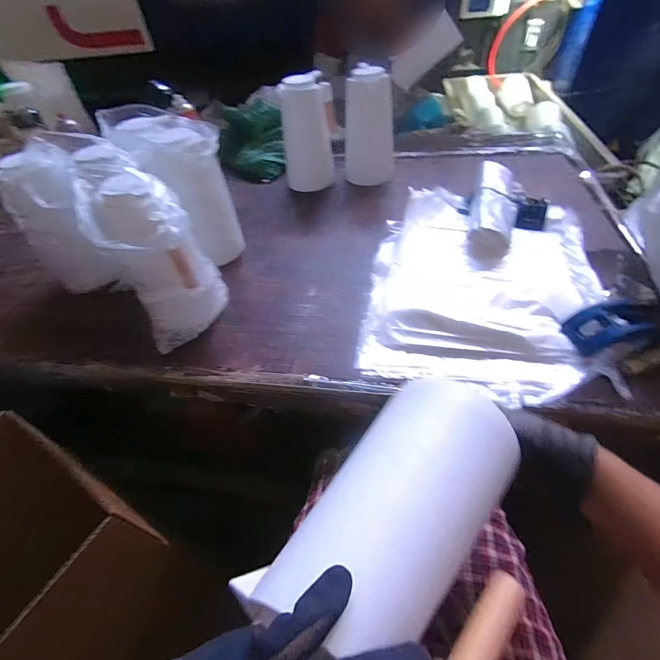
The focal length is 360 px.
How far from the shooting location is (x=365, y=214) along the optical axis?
0.872 meters

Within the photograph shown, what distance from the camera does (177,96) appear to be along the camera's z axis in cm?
87.5

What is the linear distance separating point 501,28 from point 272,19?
3.981 feet

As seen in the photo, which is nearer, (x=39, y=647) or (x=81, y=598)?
(x=39, y=647)

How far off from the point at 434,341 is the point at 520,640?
365mm

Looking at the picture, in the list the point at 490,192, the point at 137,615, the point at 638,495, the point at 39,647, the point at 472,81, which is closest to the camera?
the point at 638,495

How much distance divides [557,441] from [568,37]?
7.658 ft

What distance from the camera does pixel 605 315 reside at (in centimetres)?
54.0

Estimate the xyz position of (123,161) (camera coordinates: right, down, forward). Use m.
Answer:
(-0.338, -0.276, 0.590)

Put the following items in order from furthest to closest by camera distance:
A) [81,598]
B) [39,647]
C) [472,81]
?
[472,81] > [81,598] > [39,647]

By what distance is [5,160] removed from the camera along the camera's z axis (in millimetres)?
578

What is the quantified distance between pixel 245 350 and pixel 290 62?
2.240m

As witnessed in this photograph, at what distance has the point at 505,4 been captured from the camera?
1644 millimetres

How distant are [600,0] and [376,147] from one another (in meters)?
1.656

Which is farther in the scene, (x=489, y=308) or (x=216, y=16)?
(x=216, y=16)

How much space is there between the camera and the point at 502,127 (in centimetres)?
140.9

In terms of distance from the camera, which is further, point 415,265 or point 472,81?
point 472,81

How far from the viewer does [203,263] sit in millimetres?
598

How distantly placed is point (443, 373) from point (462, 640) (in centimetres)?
33.6

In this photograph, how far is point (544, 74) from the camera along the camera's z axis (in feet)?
6.494

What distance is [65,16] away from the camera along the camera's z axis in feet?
5.387

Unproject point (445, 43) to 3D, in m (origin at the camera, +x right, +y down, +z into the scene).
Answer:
(0.396, -0.986, 1.236)

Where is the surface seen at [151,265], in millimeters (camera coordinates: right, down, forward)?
(-258, -94, 521)
